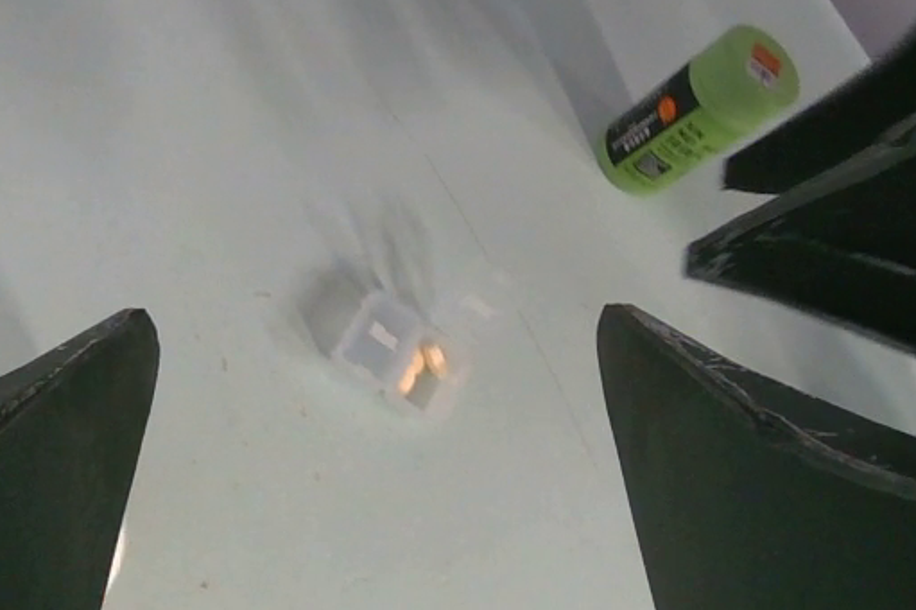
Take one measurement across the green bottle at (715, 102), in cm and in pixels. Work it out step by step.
Actual size: about 11.5 cm
Edge pixels: (614, 184), (785, 47)
Size in the image = sqrt((785 - 614)^2 + (184 - 47)^2) = 219 px
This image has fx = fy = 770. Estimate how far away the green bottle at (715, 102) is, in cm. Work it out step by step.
Distance from the camera = focal length * actual size / size in the image = 770 * 11.5 / 219 = 40.4 cm
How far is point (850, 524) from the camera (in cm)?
6.8
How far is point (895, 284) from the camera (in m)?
0.224
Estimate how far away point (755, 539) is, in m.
0.086
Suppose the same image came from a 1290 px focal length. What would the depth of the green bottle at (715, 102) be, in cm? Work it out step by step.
Distance from the camera = focal length * actual size / size in the image = 1290 * 11.5 / 219 = 67.7 cm
